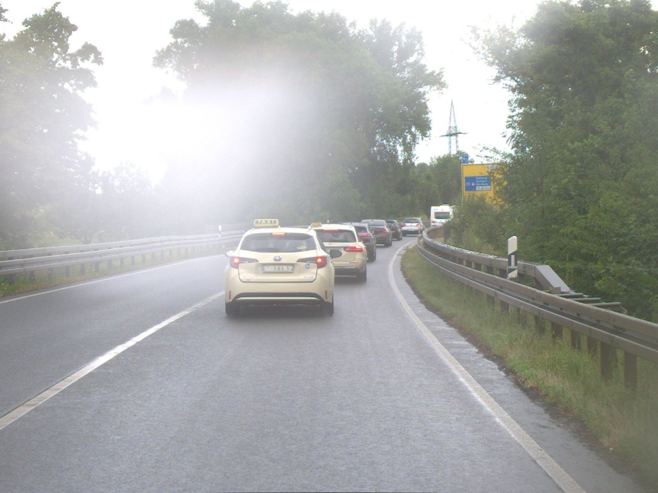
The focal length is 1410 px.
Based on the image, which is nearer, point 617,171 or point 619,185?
point 619,185

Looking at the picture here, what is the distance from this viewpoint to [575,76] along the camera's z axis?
117 feet

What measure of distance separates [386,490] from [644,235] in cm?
1046

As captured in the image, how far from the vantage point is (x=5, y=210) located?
42025 millimetres

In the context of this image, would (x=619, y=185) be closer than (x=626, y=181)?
Yes

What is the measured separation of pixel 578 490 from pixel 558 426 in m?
2.71

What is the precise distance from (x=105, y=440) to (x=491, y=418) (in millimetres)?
3063

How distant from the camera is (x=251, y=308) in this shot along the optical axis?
868 inches

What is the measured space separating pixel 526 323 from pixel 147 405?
8669mm

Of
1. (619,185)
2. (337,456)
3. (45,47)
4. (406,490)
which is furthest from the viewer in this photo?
(45,47)

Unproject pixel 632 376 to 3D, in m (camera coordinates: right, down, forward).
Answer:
(2.74, 1.17, 12.77)

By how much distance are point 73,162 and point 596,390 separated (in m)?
36.2

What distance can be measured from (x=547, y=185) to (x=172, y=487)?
28132mm

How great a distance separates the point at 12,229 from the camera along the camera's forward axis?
4242 centimetres

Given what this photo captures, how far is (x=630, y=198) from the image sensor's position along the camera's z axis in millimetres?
20043

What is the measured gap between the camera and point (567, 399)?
1141 centimetres

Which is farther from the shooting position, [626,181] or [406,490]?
[626,181]

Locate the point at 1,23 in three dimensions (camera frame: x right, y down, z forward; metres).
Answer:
(-10.58, -7.16, 45.42)

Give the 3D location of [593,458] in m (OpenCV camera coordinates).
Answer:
(1.74, 1.39, 9.32)

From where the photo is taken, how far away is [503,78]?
4139 centimetres

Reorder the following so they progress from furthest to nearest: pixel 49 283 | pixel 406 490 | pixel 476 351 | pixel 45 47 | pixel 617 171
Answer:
1. pixel 45 47
2. pixel 49 283
3. pixel 617 171
4. pixel 476 351
5. pixel 406 490

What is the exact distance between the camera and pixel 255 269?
21.8 metres

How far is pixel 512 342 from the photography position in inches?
651
